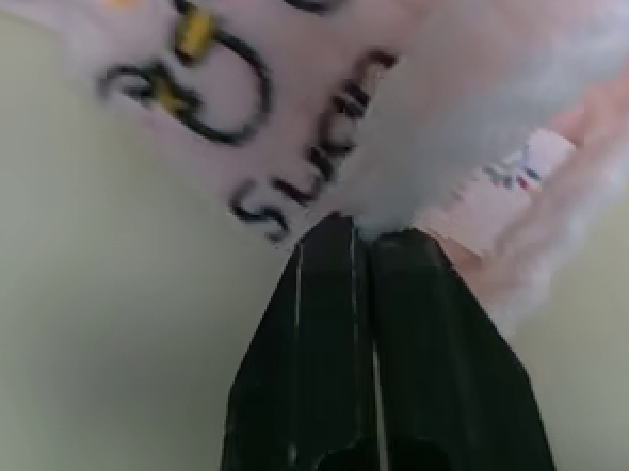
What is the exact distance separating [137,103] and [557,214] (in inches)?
3.03

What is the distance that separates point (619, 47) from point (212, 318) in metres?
0.081

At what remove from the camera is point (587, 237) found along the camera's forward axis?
13.6cm

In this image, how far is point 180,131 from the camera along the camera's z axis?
5.93 inches

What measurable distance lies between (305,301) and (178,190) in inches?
2.22

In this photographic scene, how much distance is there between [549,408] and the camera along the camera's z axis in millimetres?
135

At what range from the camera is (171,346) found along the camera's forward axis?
0.149 meters

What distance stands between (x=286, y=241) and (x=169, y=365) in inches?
1.19

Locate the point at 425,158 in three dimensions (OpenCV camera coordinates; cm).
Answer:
(1.7, -1.2, 13.0)

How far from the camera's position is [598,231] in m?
0.137

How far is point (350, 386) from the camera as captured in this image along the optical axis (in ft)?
0.302

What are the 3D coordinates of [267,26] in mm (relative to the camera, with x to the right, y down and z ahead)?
(-8, -37, 145)

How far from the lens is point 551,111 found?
0.131 m

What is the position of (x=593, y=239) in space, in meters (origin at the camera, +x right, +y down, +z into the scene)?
(0.044, 0.001, 0.137)

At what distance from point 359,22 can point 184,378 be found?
0.225 feet

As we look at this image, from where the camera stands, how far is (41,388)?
0.152 metres

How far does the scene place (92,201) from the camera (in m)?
0.159
